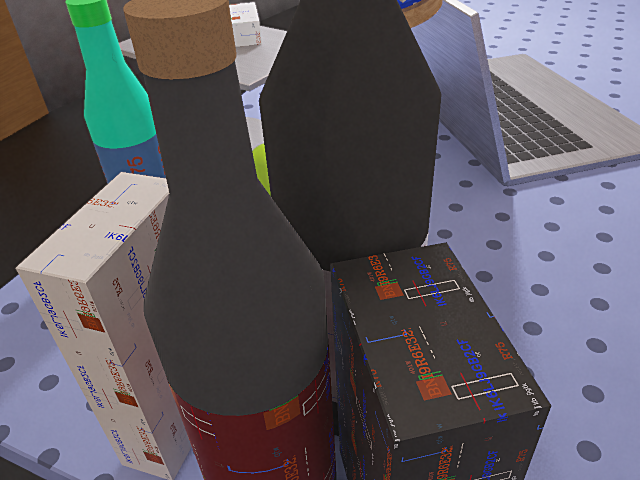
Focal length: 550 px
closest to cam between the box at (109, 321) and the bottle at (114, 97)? box
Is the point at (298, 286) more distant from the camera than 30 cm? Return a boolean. false
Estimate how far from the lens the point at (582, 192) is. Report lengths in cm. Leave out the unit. 58.9
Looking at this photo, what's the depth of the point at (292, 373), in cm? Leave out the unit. 22.0
